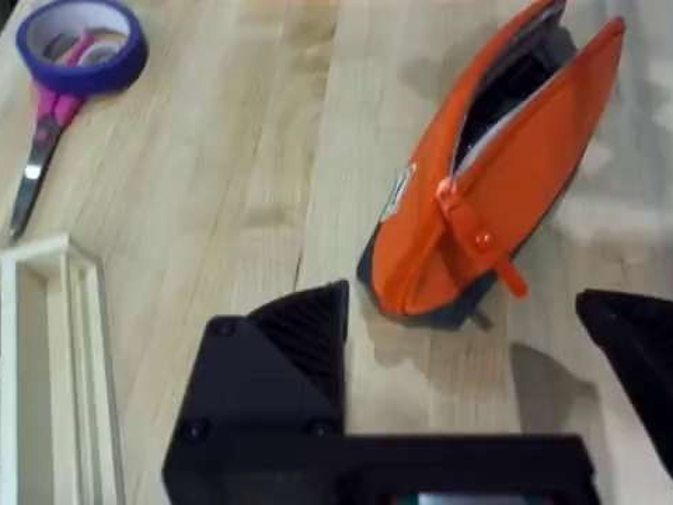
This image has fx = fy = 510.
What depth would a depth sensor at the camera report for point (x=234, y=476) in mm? 103 mm.
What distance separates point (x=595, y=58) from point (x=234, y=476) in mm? 295 mm.
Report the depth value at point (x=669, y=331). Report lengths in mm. 162 mm.
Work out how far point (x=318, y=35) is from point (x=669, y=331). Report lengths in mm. 376 mm.
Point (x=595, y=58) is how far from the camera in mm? 289 mm.
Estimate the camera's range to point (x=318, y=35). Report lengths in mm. 446 mm.
